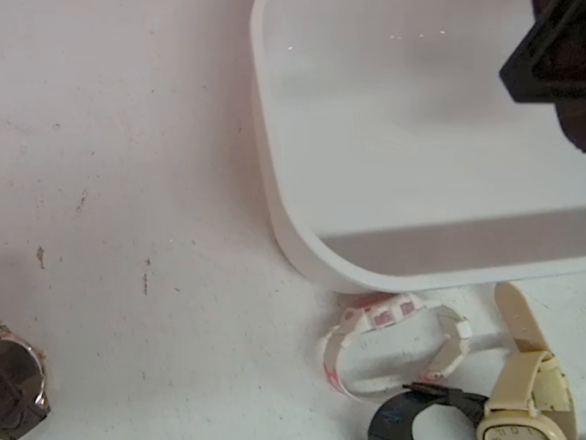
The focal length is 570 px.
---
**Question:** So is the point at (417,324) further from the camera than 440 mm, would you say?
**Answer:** No

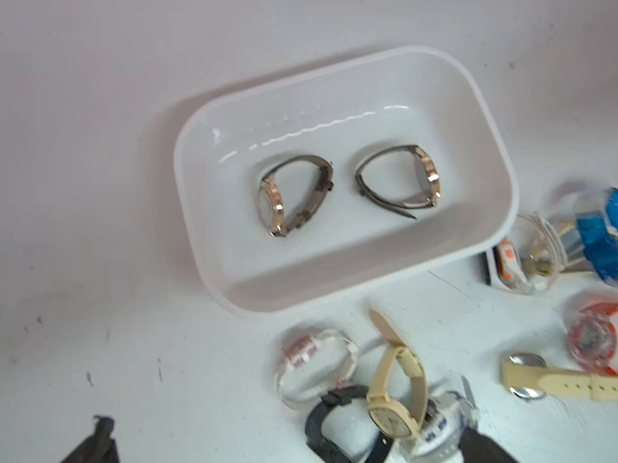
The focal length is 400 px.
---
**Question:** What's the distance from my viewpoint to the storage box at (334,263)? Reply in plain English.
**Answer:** Depth: 346 mm.

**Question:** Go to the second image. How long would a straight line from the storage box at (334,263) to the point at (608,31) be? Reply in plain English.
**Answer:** About 360 mm, straight-line.

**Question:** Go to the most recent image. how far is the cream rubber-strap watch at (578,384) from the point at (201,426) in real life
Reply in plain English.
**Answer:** Roughly 275 mm in a straight line.

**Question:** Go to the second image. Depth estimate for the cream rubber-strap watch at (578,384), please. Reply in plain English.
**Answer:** Roughly 292 mm from the viewpoint.

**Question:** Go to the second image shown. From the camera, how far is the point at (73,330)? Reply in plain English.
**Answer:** The camera is 315 mm from the point at (73,330).

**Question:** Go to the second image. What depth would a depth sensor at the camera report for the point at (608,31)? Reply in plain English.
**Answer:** About 425 mm.

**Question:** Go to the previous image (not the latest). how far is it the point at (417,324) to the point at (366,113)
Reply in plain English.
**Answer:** Straight line: 112 mm.

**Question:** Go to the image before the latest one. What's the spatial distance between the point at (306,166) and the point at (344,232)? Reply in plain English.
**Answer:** It comes to 39 mm.

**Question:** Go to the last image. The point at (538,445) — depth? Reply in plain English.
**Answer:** Maybe 332 mm.

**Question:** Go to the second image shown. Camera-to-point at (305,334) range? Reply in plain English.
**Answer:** Its depth is about 333 mm.

